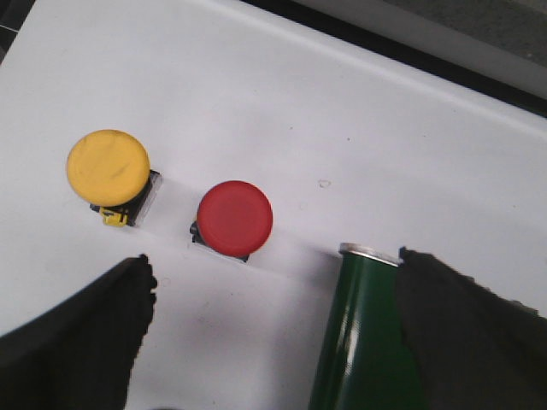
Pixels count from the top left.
Compute the depth of the yellow button at column 109, row 166 in camera coordinates. In centimetres, please. It's roughly 20.6 centimetres from the lens.
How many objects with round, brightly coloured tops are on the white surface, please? There are two objects with round, brightly coloured tops.
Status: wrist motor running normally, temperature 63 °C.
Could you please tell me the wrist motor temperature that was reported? The reported wrist motor temperature is 63 °C.
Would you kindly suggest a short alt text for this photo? Robot gripper above a white work surface
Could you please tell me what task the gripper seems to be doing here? The gripper seems to be reaching towards objects with round, coloured tops on a white surface.
